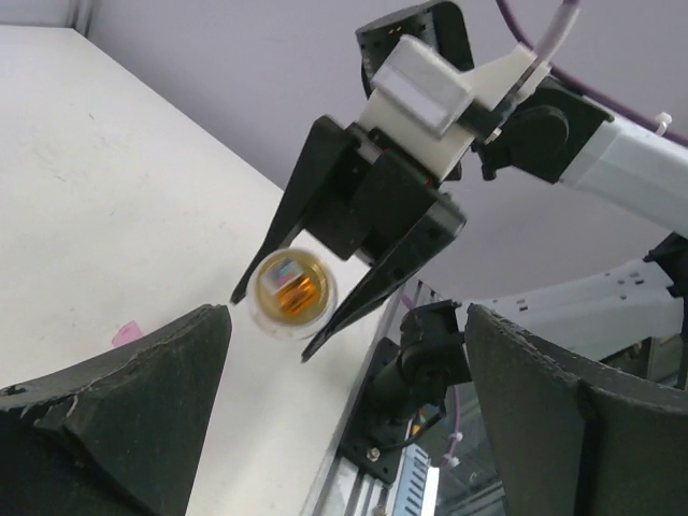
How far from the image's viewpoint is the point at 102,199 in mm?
484

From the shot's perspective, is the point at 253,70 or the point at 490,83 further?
the point at 253,70

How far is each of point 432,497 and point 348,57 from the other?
0.605 meters

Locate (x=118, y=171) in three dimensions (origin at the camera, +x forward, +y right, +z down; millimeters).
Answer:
(529, -285, -115)

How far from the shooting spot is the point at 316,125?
228 millimetres

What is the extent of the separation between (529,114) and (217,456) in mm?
359

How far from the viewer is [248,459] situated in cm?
37.4

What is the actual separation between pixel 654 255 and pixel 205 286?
1.514 feet

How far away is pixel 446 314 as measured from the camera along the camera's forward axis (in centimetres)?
44.7

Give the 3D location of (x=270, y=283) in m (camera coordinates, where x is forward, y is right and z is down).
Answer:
(0.201, -0.035, 0.010)

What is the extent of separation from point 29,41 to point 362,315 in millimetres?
675

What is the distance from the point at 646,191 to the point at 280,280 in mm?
281

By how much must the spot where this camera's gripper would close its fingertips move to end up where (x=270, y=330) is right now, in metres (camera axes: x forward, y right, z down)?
(0.053, -0.036, 0.015)

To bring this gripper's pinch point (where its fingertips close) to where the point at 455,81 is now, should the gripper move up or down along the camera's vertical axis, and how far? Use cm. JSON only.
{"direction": "up", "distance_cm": 9.6}

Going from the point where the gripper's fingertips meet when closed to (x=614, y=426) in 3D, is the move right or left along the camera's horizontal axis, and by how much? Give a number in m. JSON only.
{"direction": "right", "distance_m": 0.042}

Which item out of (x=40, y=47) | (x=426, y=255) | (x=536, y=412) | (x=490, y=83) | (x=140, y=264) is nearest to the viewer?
(x=536, y=412)

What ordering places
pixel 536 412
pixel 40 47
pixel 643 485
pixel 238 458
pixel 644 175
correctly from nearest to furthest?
pixel 643 485, pixel 536 412, pixel 644 175, pixel 238 458, pixel 40 47

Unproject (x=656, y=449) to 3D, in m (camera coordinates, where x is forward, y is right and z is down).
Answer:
(0.056, 0.042, 0.025)

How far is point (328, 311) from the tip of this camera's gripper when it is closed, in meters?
0.059

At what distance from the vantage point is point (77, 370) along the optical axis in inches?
3.40

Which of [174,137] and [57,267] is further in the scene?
[174,137]

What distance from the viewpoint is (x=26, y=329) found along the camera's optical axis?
1.128 ft

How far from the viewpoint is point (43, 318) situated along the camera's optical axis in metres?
0.358

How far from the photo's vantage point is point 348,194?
0.870ft

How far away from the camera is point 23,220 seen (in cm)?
40.9

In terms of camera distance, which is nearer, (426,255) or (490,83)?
(490,83)

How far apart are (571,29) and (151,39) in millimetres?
650
